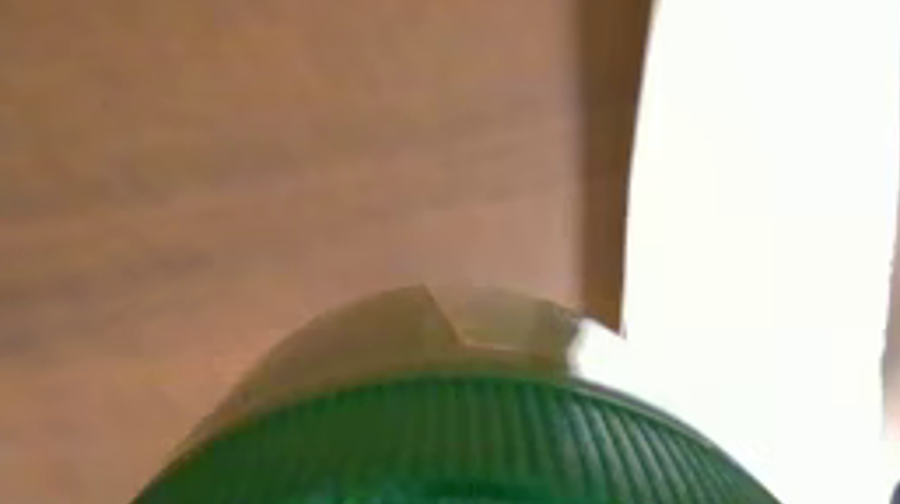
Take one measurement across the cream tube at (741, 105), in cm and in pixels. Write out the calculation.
Real size ~ 6.0 cm
Edges: (641, 102), (897, 111)
Apparent size = sqrt((897 - 641)**2 + (111 - 102)**2) = 256 px
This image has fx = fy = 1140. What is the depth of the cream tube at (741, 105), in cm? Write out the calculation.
Distance = focal length * real size / apparent size = 1140 * 6.0 / 256 = 26.7 cm
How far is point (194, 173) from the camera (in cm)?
27.7
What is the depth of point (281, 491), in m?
0.065
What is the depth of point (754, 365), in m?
0.281
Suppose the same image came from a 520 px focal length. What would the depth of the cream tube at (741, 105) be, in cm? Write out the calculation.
Distance = focal length * real size / apparent size = 520 * 6.0 / 256 = 12.2 cm
